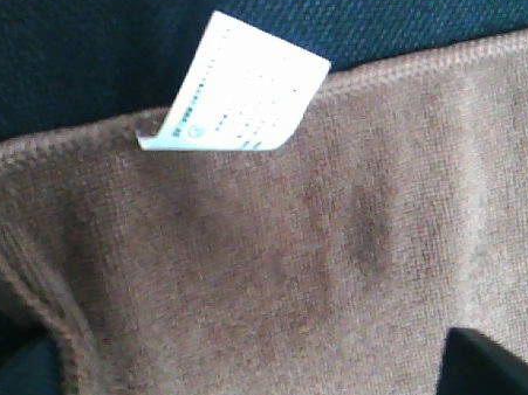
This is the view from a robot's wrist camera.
(1) What is the current distance between the fingertips and the tag at 231,106 (cm)?
Solution: 5.6 cm.
